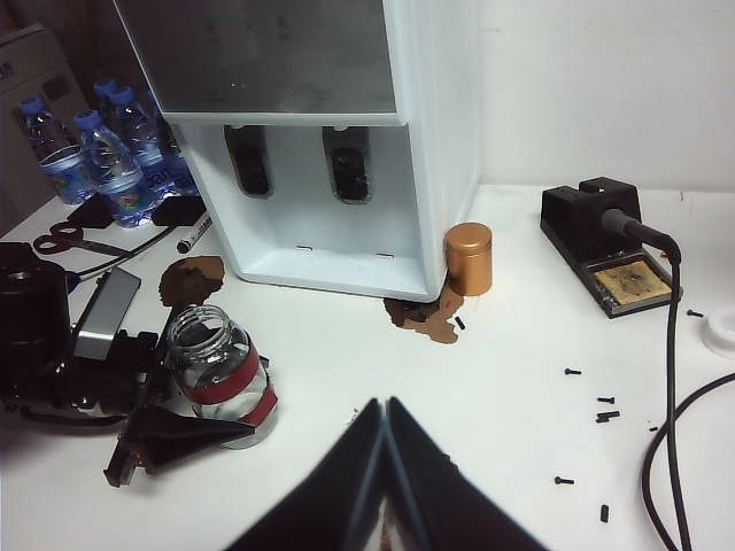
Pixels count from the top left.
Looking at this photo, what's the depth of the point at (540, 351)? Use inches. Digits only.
18.8
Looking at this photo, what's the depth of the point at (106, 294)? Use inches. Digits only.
15.5
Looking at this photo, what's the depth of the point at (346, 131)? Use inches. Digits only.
17.2
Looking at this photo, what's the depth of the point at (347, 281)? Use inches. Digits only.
22.2
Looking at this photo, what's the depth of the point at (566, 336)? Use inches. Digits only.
19.2
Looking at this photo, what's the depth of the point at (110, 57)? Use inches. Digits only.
69.7
